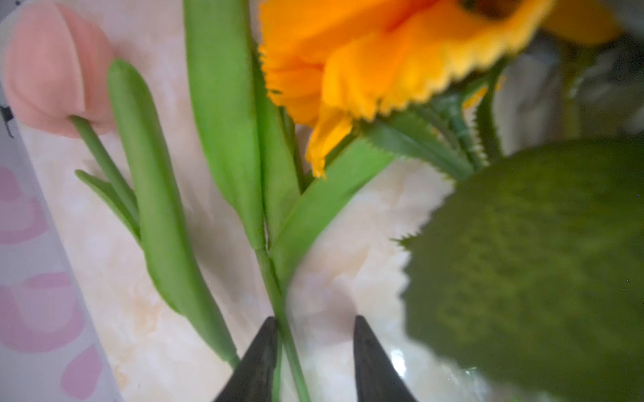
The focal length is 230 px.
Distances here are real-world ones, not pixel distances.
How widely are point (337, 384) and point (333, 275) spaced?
48mm

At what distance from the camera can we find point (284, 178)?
7.9 centimetres

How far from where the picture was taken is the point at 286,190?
0.079 m

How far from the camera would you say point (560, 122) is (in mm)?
67

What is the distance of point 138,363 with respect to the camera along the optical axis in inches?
4.99

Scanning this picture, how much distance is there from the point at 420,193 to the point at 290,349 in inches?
3.13

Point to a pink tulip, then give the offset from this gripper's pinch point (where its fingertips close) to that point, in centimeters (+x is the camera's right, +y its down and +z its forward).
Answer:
[52, 66], offset (-8.6, -9.3, -2.0)

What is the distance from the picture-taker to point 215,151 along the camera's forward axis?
7.8 cm

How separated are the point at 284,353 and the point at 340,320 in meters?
0.030

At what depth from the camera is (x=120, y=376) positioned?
131mm

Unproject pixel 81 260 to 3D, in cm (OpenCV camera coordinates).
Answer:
(-13.0, 3.1, 12.5)

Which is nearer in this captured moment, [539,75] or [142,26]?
[539,75]

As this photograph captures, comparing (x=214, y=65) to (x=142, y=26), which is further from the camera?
(x=142, y=26)

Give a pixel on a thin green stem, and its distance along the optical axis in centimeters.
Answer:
(275, 289), 8.8 centimeters

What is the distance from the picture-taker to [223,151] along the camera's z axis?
77 mm

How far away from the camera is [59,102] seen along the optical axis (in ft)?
0.260

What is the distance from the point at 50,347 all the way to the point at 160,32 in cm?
23.2

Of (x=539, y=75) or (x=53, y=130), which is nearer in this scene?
(x=539, y=75)

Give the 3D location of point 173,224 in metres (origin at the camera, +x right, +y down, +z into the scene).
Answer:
(-0.049, 0.008, 0.078)

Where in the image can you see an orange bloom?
(383, 52)
